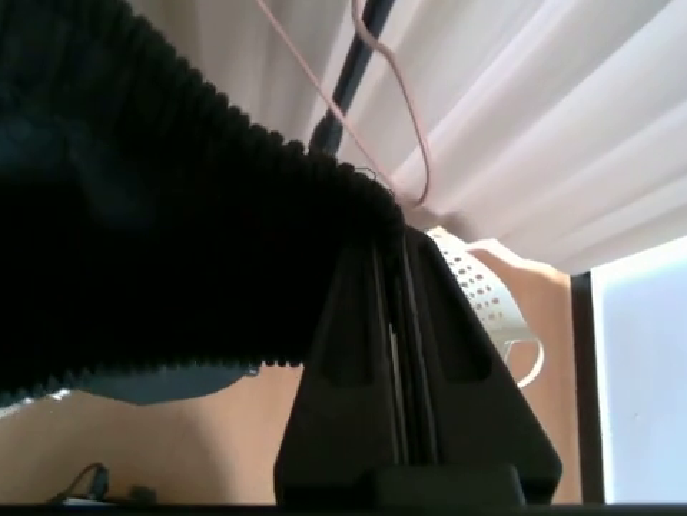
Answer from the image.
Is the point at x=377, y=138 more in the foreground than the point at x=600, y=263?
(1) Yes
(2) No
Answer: 1
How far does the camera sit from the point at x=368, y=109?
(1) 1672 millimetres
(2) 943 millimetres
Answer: 2
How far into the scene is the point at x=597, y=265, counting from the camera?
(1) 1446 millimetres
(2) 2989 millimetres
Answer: 1
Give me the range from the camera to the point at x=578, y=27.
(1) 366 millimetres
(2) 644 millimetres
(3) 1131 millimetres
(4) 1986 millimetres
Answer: 2
